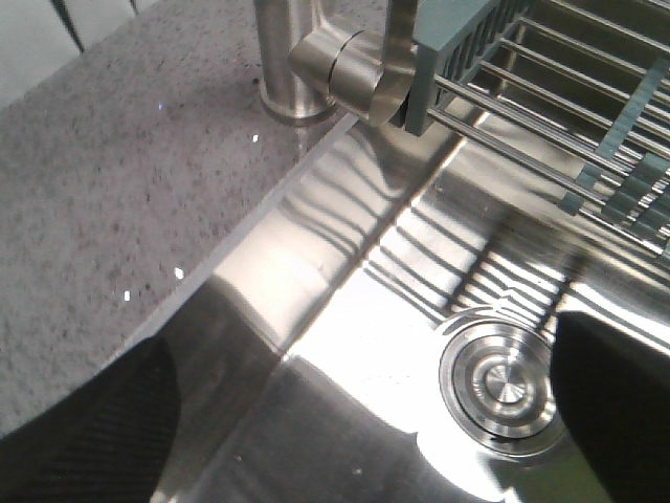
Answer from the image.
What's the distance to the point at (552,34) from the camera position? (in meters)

0.440 m.

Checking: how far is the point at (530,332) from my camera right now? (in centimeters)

45.7 cm.

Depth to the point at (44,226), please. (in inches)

11.1 in.

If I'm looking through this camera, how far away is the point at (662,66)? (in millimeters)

419 mm.

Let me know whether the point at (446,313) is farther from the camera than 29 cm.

Yes.

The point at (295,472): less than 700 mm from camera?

Yes.

